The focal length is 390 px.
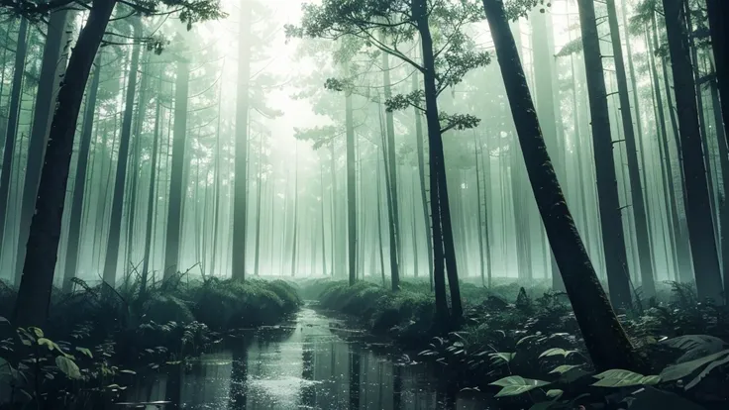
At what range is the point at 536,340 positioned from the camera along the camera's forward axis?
5.83m

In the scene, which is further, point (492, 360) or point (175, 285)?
point (175, 285)

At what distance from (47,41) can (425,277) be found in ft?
75.8

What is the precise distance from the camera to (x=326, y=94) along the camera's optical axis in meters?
22.6

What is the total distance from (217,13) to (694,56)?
11697mm

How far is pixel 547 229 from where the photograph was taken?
4.20 meters

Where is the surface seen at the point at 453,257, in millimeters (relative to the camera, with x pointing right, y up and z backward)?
(2126, -1271, -9383)

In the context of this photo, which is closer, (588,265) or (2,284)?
(588,265)

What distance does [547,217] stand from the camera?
4207 millimetres

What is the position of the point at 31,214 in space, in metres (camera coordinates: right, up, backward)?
(-9.48, -0.27, -11.12)

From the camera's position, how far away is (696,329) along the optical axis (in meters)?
5.07

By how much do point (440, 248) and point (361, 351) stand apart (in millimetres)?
3036

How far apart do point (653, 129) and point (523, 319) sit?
24.3m

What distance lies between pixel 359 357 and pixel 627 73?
24.3 m

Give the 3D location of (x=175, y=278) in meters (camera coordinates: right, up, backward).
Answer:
(-5.77, -2.26, -11.96)

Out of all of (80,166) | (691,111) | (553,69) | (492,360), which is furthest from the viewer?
(553,69)

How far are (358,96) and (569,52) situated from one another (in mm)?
12775

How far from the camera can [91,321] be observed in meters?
7.30

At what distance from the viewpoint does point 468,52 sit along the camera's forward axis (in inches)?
377

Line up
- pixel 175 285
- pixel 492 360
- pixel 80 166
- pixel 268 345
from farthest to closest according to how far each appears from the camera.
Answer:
pixel 80 166, pixel 175 285, pixel 268 345, pixel 492 360

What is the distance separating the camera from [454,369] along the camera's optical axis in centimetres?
681

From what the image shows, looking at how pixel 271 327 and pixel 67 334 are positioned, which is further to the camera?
pixel 271 327

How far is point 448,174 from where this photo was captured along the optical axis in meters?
23.6
